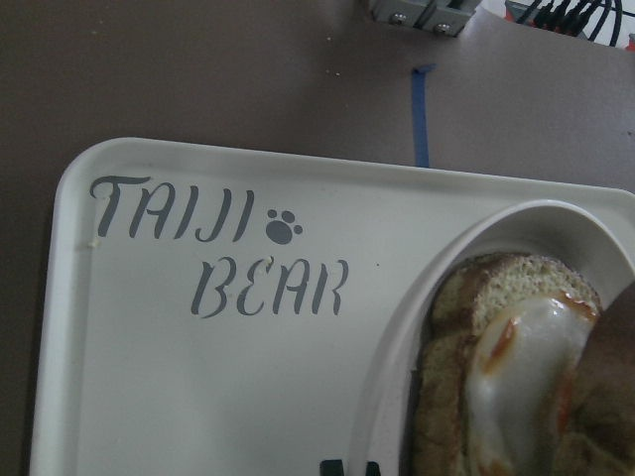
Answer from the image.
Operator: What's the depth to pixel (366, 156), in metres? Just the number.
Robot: 0.283
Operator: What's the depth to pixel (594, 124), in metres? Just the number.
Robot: 0.353
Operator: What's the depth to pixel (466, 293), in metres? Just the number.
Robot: 0.174
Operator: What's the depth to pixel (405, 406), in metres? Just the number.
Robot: 0.171
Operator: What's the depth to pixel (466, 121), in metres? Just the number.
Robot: 0.314
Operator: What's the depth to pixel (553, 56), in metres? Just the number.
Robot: 0.357
